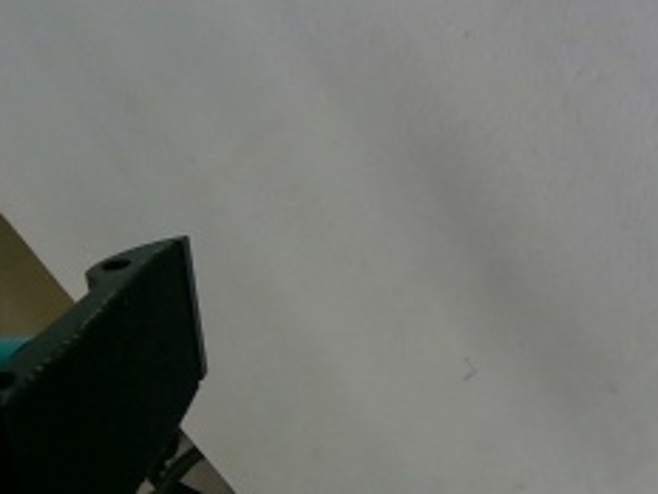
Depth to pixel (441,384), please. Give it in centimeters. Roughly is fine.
approx. 23 centimeters
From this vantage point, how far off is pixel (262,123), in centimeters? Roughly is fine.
approx. 22 centimeters
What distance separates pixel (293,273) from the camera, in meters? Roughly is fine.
approx. 0.23 meters
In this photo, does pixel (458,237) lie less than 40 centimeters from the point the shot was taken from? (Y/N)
Y
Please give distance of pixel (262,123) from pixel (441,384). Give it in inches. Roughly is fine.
approx. 4 inches
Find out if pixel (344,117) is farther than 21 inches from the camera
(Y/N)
N
